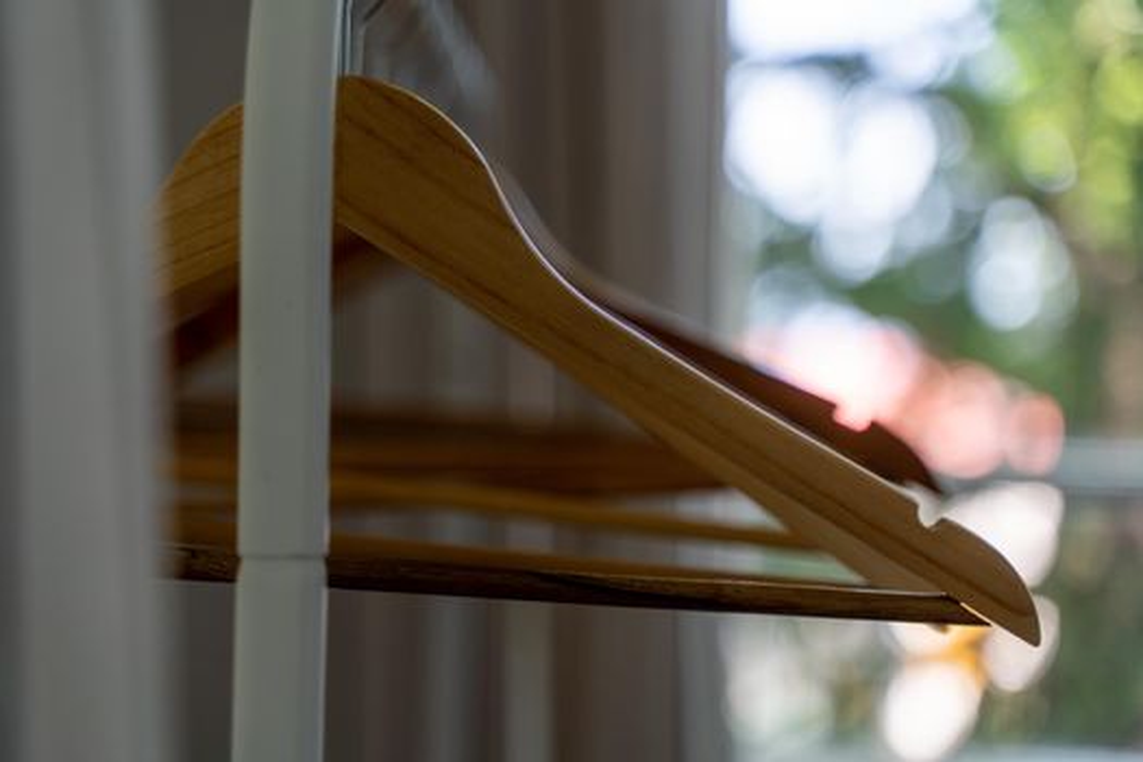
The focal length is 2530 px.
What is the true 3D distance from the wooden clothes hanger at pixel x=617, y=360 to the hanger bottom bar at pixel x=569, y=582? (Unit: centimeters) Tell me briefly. Close to 4.9 centimeters.
